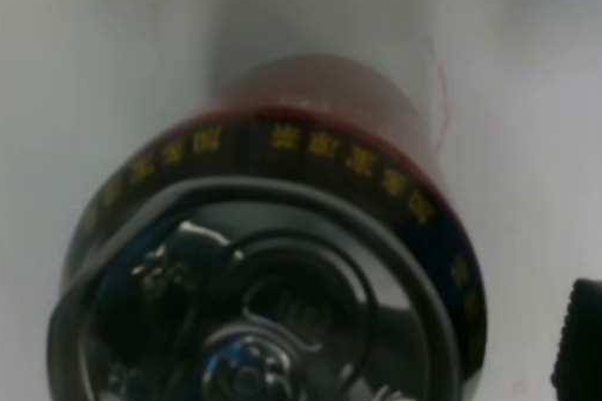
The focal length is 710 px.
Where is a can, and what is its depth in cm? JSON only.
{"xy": [271, 261], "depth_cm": 9.1}
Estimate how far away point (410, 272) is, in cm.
9.0
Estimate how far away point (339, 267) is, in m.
0.090
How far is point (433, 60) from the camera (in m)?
0.192
